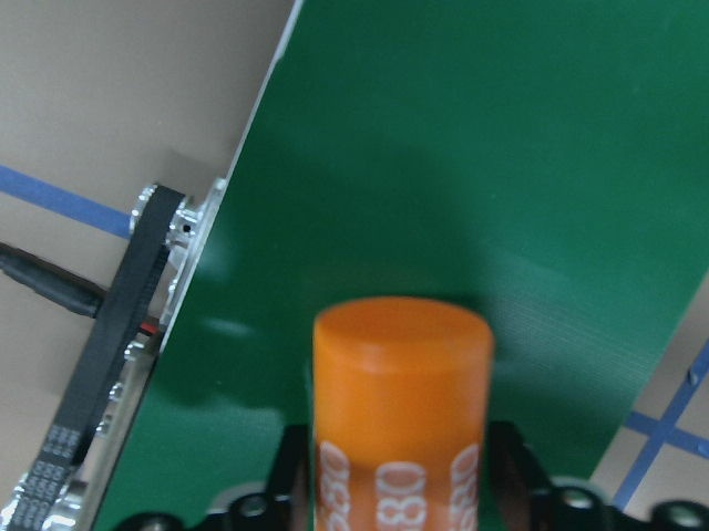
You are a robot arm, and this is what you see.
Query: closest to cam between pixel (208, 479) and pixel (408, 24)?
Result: pixel (408, 24)
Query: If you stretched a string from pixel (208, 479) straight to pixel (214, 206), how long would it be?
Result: 8.7 cm
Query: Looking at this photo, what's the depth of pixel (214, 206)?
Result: 14.7 cm
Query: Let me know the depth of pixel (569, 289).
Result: 16.0 cm
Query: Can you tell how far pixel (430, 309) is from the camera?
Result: 14.3 cm
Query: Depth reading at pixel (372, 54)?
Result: 14.1 cm
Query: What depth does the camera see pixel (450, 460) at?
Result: 12.7 cm
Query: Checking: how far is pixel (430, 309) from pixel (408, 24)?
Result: 7.8 cm
